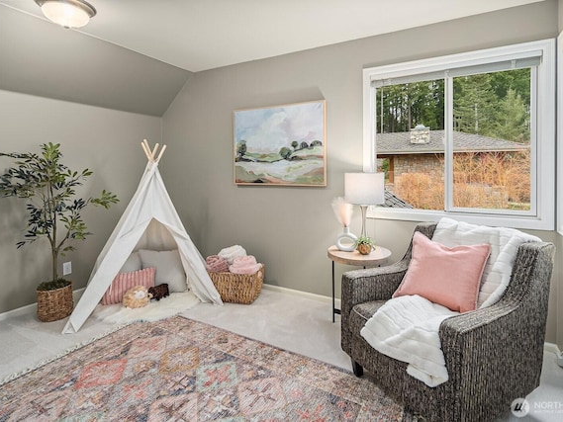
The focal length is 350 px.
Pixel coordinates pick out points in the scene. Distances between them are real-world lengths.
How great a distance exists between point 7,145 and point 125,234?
4.17 ft

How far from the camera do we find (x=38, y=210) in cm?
322

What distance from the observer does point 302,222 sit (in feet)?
11.9

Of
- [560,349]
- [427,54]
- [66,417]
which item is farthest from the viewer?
[427,54]

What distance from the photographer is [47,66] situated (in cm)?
316

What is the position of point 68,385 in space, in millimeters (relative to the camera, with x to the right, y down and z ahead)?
(-1284, 1057, 2148)

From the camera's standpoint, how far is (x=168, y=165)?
455cm

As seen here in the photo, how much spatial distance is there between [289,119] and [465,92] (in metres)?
1.60

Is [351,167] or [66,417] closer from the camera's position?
[66,417]

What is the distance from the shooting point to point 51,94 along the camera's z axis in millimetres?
3405

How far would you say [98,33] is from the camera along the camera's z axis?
303cm

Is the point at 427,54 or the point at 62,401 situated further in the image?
the point at 427,54

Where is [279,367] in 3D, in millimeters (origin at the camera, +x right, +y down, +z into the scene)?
(-13, 1036, 2338)

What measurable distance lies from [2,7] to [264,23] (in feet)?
6.25

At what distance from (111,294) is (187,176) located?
1.67 meters

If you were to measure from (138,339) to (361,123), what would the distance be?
8.59 feet

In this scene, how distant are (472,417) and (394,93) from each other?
2.54m

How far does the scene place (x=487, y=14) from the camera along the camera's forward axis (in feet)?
8.71

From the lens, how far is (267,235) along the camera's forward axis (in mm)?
3864

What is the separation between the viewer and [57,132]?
3499 millimetres

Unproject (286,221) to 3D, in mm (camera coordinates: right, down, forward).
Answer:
(53, 115, 3730)

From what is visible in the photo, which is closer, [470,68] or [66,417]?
[66,417]

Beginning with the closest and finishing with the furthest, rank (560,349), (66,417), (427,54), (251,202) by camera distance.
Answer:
1. (66,417)
2. (560,349)
3. (427,54)
4. (251,202)
